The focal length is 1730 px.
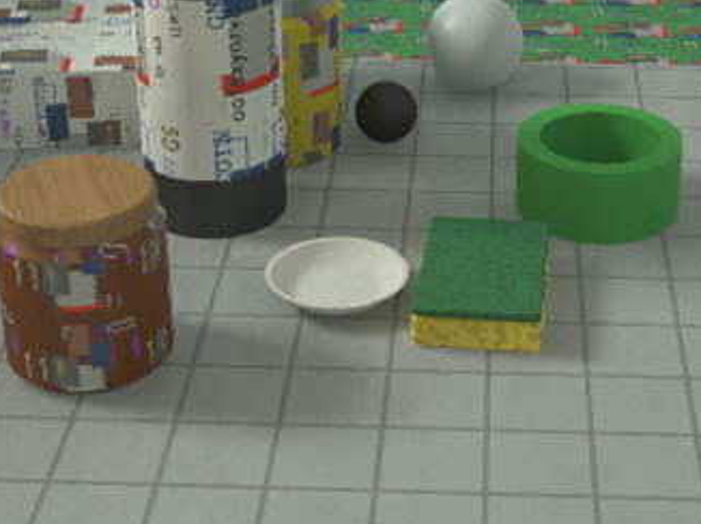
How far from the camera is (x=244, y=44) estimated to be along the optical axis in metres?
1.007

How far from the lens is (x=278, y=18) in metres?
1.029

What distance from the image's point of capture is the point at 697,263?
3.364ft

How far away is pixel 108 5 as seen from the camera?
4.124 feet

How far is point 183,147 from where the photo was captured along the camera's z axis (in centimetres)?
103.4

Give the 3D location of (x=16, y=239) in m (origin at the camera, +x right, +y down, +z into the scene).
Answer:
(-0.168, -0.012, 0.881)

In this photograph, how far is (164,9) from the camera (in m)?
0.994

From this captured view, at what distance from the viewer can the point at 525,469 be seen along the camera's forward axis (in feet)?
2.793

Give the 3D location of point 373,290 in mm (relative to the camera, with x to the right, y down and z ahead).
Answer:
(13, 16, 996)

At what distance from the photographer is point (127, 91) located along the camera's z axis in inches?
45.69

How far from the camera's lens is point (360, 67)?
1.293m

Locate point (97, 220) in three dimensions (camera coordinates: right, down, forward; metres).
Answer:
(-0.126, -0.021, 0.870)
